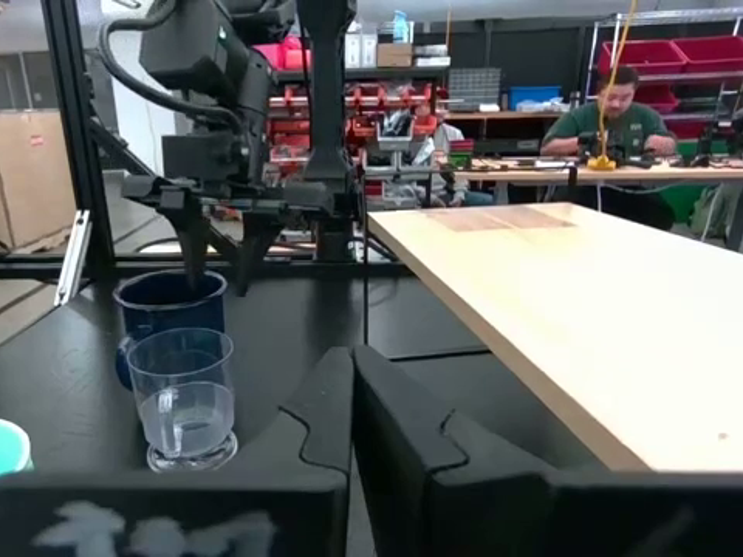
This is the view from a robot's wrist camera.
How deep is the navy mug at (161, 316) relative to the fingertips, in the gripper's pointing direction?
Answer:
9.3 inches or so.
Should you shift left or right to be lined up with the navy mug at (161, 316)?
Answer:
From what I can see, left.
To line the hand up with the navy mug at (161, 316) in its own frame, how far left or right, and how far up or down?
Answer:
Move 4.5 inches to the left and 3.8 inches down.
